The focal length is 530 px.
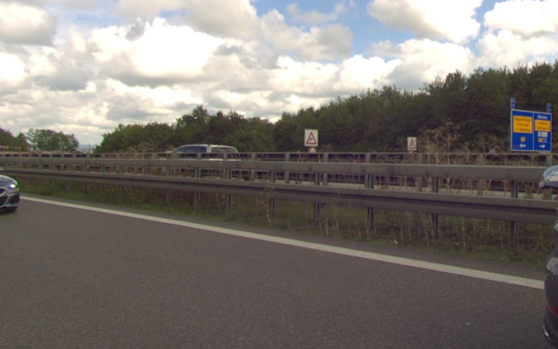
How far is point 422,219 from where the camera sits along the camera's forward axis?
9.51 meters

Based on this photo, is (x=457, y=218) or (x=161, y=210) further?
(x=161, y=210)

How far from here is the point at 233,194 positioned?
11450 mm

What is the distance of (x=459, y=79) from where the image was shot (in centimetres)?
7556

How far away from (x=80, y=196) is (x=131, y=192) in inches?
61.0

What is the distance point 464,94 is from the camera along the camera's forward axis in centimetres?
7174

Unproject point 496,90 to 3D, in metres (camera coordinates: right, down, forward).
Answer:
(30.37, -11.41, 69.89)

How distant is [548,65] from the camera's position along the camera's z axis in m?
67.6

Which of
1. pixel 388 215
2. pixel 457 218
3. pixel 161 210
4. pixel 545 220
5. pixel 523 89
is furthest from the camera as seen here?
pixel 523 89

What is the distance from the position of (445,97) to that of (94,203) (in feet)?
217

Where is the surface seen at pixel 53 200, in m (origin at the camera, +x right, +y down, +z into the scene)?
(-6.59, 0.70, 16.83)

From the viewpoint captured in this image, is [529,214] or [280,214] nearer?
[529,214]

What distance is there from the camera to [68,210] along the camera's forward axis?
13.8m

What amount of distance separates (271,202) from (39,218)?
16.8 feet

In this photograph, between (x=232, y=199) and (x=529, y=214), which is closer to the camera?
(x=529, y=214)

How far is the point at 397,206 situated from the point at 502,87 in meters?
70.0

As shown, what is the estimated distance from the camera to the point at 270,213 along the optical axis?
36.6 ft

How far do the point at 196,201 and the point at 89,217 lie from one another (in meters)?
2.39

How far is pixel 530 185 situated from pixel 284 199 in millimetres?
7582

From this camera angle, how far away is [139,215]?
12.3m

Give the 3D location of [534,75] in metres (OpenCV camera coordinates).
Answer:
(35.04, -13.19, 67.65)

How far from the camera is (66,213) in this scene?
13481 millimetres

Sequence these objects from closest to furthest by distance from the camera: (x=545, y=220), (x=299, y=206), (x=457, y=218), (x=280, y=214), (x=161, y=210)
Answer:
(x=545, y=220) < (x=457, y=218) < (x=280, y=214) < (x=299, y=206) < (x=161, y=210)
